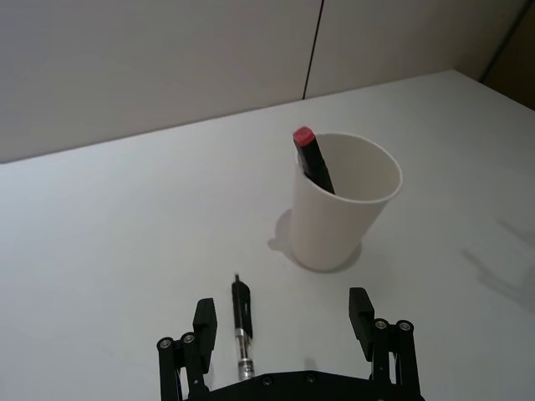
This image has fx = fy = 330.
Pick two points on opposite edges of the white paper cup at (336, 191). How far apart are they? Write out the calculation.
Physical size ≈ 12.5 cm
Opposite edges: (292, 250), (373, 143)
Size in the image = √((373 − 292)² + (250 − 143)²) = 134 px
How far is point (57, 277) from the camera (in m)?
0.284
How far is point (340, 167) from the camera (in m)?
0.307
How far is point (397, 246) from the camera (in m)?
0.360
